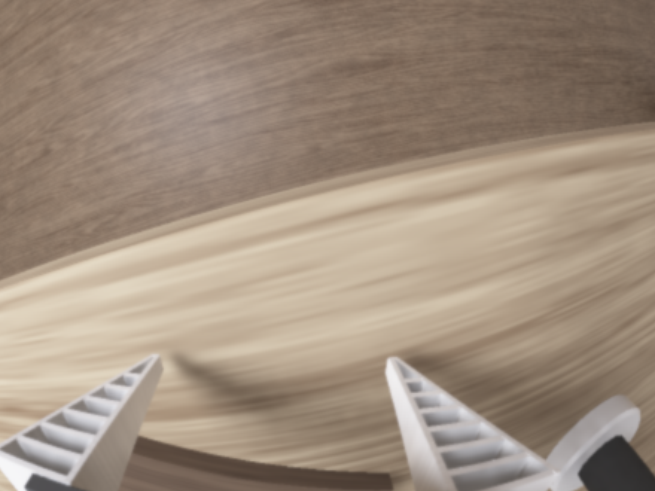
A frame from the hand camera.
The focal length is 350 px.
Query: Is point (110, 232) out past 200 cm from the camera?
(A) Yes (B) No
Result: B
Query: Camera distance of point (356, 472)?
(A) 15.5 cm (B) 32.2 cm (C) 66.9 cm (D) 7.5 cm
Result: A
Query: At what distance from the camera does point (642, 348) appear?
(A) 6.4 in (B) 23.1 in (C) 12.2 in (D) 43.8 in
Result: A
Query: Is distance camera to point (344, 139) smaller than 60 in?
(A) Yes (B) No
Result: A
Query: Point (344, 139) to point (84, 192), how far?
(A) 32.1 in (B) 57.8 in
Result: A
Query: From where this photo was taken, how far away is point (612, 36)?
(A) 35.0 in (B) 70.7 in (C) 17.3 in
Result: A
